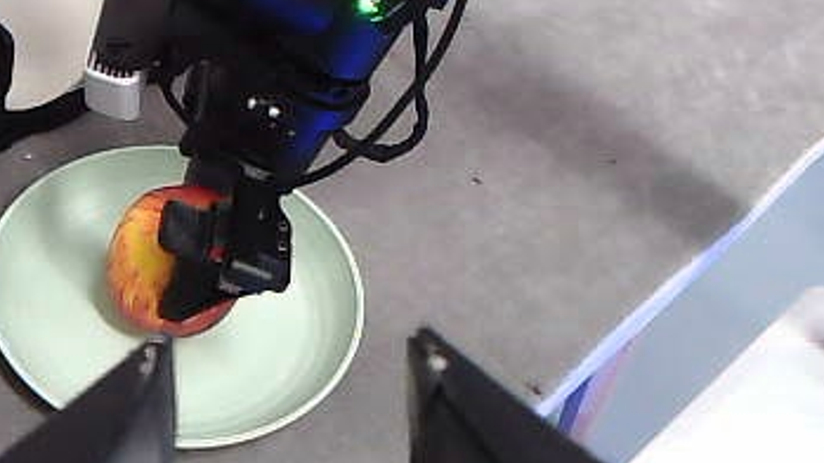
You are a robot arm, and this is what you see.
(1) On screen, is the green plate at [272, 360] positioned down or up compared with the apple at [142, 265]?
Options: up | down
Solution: down
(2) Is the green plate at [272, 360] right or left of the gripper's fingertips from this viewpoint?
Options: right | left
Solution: left
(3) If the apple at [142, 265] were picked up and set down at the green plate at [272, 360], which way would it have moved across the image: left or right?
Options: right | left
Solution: right
